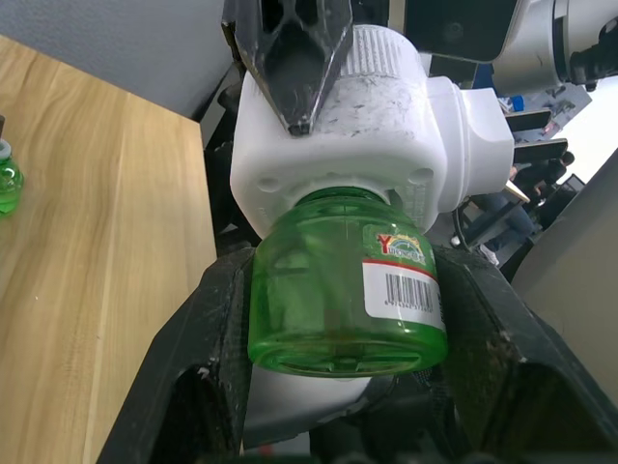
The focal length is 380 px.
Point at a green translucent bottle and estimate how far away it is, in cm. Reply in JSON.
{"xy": [346, 304], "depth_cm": 6.5}
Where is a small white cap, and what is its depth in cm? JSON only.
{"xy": [5, 149], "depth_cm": 25.3}
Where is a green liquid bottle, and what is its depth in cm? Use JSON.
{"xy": [12, 178], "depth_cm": 26.6}
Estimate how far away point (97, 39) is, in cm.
65.6
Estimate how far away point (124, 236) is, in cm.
32.1
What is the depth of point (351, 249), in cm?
7.1
